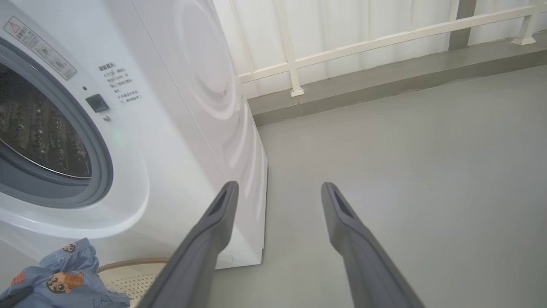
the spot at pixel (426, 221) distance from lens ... 20.1 in.
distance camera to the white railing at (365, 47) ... 40.5 in.
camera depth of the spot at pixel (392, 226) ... 20.7 in.
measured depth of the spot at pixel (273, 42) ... 41.7 in.
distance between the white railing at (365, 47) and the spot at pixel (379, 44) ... 2.7 in.
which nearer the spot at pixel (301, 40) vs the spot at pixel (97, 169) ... The spot at pixel (97, 169).
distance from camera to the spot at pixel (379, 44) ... 40.1 in.
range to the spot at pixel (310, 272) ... 19.5 in.
